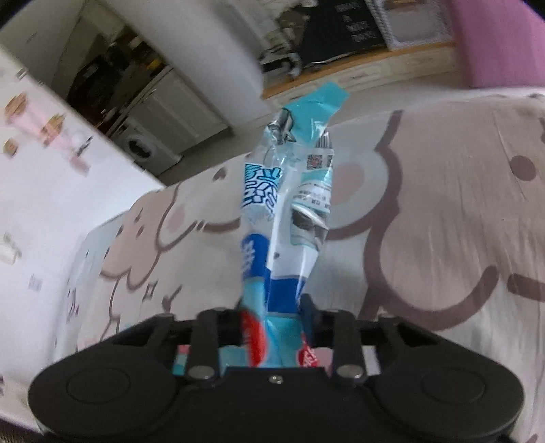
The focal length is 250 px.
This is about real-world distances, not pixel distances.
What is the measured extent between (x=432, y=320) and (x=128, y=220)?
1.742 feet

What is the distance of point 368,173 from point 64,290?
1.022 meters

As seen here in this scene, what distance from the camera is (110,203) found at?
2.925 feet

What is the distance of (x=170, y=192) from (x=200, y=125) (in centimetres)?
201.0

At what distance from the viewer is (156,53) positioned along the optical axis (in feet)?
4.823

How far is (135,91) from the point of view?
2.140 meters

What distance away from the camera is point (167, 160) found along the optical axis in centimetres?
243.6

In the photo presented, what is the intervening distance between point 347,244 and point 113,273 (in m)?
0.413

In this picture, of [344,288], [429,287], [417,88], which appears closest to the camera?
[429,287]

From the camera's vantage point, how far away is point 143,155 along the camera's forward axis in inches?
92.94

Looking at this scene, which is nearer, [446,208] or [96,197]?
[446,208]

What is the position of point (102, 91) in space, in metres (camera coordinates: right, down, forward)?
(-2.117, -1.748, 2.129)

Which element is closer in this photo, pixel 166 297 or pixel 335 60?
pixel 166 297

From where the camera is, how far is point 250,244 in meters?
0.116

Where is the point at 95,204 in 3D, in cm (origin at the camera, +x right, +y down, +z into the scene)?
(-74.6, -13.3, 83.7)

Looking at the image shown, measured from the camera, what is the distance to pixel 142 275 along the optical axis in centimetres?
32.3

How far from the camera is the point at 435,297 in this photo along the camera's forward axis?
0.397 feet

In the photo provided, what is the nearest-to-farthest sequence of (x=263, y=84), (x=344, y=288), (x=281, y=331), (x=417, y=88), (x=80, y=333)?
(x=281, y=331)
(x=344, y=288)
(x=80, y=333)
(x=417, y=88)
(x=263, y=84)

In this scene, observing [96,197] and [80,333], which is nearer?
[80,333]

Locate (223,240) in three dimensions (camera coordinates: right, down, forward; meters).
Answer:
(-0.055, 0.003, 0.250)

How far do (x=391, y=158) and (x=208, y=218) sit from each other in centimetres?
20.4

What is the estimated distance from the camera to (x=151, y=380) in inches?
1.97

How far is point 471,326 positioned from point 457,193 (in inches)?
3.46
